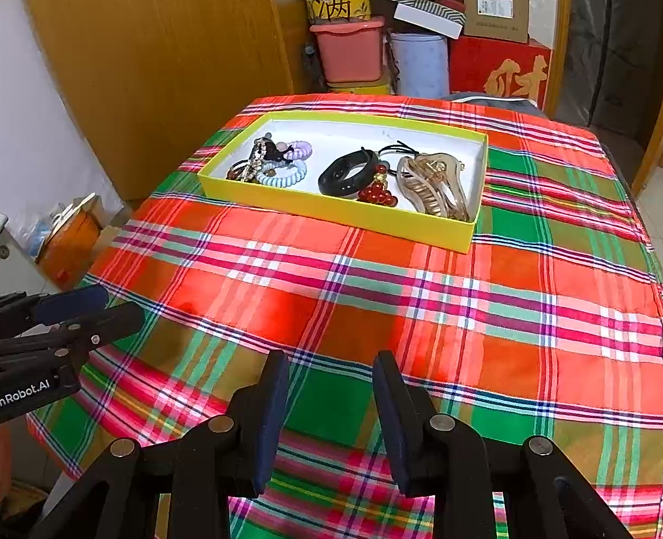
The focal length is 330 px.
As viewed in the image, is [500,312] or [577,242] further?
[577,242]

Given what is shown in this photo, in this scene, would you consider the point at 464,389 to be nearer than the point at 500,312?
Yes

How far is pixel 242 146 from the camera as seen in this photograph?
380 millimetres

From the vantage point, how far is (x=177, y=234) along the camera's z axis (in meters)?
0.318

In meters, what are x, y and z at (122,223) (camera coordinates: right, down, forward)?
(-0.848, -0.190, 1.149)

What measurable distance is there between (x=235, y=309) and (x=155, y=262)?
11.6cm

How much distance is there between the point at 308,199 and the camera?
11.06 inches

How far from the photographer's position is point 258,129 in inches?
15.68

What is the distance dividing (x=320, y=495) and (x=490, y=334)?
0.150 metres

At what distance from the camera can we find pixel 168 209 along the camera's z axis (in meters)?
0.346

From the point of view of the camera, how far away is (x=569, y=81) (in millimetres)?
1170

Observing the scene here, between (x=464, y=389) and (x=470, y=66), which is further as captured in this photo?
(x=470, y=66)

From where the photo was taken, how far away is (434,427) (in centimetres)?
7.6

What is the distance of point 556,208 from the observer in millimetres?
271

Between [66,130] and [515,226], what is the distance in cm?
131.8

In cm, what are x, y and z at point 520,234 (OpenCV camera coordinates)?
(16.5, -3.2, 25.7)

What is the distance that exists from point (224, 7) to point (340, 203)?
2.311ft
